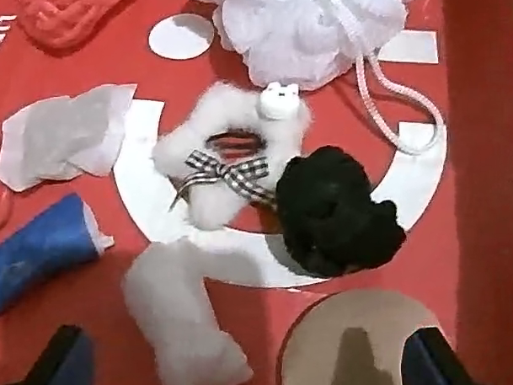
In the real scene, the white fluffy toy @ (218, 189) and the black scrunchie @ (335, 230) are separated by 5.0cm, point to point.
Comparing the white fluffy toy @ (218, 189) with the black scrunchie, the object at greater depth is the white fluffy toy.
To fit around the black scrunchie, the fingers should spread 2.9cm.
